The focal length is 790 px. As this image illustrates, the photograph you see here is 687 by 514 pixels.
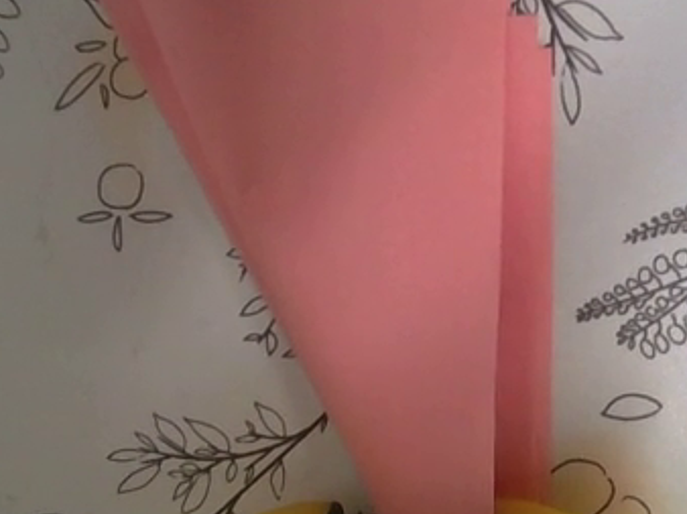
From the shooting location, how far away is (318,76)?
8.5 centimetres

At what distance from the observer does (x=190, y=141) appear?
93mm

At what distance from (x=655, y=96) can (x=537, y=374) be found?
0.109ft

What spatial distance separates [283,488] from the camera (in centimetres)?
9.7

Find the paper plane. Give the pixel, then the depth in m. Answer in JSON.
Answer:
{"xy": [348, 126], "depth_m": 0.085}

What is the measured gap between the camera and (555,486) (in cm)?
9.1

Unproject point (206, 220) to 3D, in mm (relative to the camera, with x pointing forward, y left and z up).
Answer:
(94, 16, 4)

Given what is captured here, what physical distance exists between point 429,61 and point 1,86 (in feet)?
0.171

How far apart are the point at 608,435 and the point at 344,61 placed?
51 millimetres

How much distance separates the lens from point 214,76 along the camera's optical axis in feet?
0.290

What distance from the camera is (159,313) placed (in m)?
0.097

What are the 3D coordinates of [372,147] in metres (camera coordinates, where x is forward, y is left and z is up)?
(0.085, -0.003, 0.012)

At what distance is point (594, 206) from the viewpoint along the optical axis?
8.6 centimetres

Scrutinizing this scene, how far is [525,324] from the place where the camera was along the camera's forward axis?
0.087 meters

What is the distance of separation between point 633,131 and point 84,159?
64 millimetres
